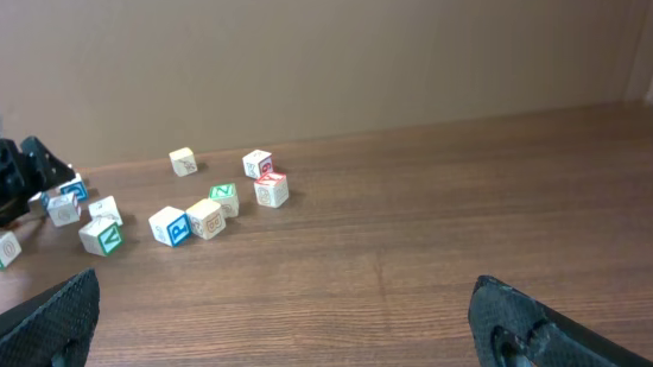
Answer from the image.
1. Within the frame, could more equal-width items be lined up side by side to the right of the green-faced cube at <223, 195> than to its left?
Yes
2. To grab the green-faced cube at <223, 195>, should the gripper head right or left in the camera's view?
Left
